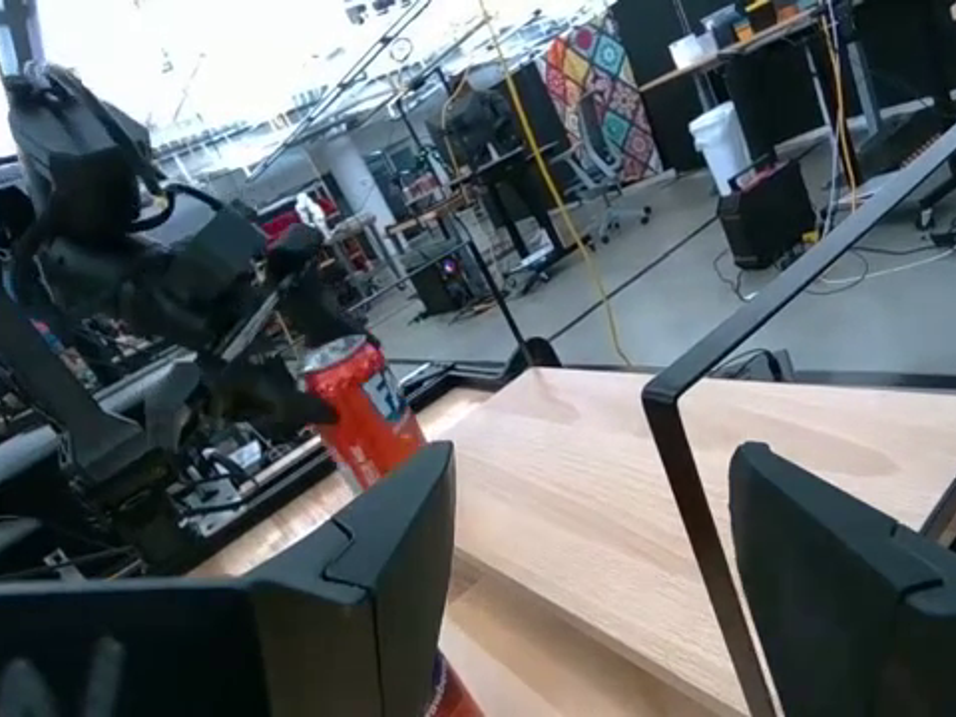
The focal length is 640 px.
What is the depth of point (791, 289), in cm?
18.3
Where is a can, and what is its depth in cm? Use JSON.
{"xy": [375, 437], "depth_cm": 44.3}
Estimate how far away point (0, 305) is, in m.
0.55
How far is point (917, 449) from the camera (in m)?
0.29
